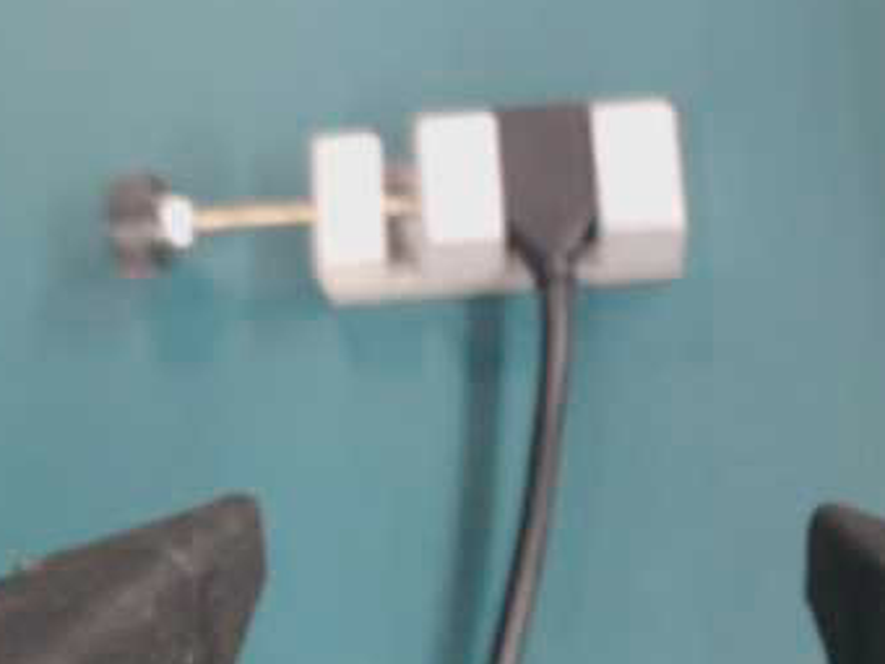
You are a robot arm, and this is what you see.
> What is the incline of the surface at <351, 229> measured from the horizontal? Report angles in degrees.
4
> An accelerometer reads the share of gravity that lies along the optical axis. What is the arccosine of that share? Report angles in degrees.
25
